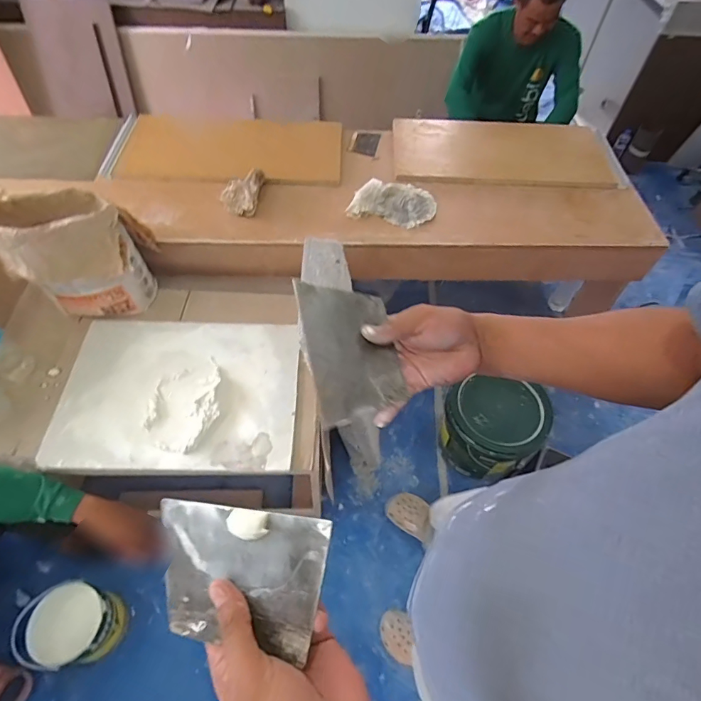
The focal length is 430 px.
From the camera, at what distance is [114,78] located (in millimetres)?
2133

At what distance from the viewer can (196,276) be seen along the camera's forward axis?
127.7 centimetres

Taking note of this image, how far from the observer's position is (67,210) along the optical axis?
1.006 m

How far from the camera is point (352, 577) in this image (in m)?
1.297

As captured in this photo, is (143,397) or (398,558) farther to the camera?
(398,558)

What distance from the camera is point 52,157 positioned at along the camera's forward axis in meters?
1.431

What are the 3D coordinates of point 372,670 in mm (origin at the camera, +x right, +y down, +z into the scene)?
(61, 873, 1182)

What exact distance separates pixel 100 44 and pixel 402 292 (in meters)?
1.850

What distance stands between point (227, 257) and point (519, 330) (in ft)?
3.228

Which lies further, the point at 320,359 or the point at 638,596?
the point at 320,359

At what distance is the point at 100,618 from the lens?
1082 millimetres

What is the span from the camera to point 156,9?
6.400ft

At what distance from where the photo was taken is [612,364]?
1.339 ft

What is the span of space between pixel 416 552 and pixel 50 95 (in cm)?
264.7

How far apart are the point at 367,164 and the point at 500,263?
553mm

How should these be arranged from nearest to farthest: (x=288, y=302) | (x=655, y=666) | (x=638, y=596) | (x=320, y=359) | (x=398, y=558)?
(x=655, y=666)
(x=638, y=596)
(x=320, y=359)
(x=288, y=302)
(x=398, y=558)

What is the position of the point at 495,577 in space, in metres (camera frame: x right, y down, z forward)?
(0.120, 0.188, 0.357)

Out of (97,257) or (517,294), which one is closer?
(97,257)

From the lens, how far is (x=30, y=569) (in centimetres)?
129.4

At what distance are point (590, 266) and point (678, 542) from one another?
128.7 centimetres

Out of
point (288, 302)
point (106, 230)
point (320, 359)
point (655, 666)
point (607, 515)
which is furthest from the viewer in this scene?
point (288, 302)

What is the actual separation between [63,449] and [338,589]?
2.732 ft

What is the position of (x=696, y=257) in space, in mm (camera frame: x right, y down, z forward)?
(1829, -491, 2289)
